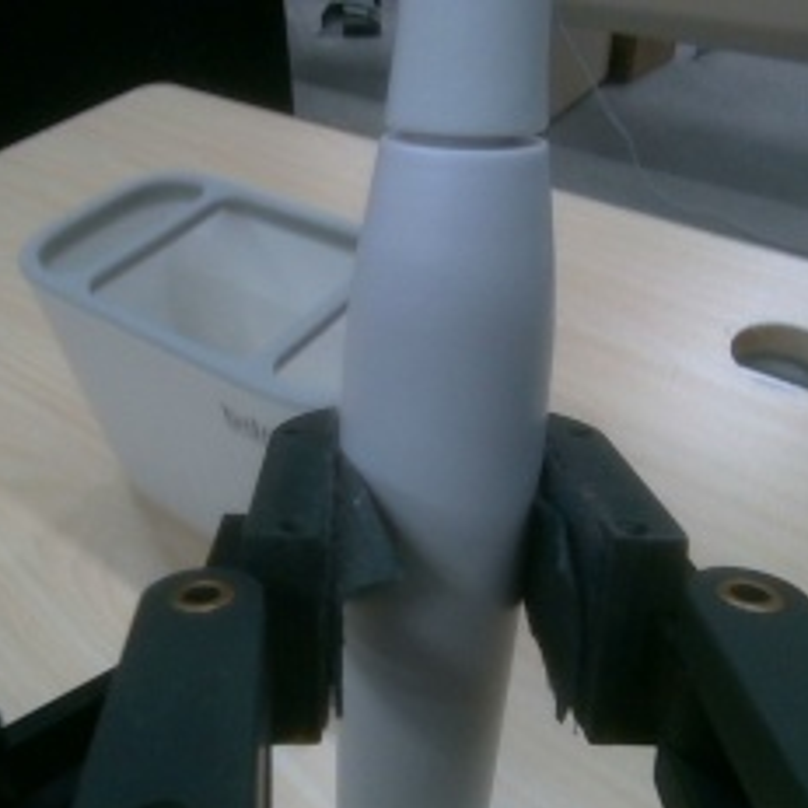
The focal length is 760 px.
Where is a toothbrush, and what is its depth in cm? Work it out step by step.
Pixel: (442, 435)
Opposite edges: (340, 413), (542, 425)
Apparent size = √((542 - 340)² + (425 - 413)²) = 202 px
True size ≈ 2.3 cm
Depth = focal length × true size / apparent size = 760 × 2.3 / 202 = 8.7 cm
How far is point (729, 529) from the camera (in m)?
0.289
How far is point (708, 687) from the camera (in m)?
0.064
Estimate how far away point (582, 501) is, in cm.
8.2
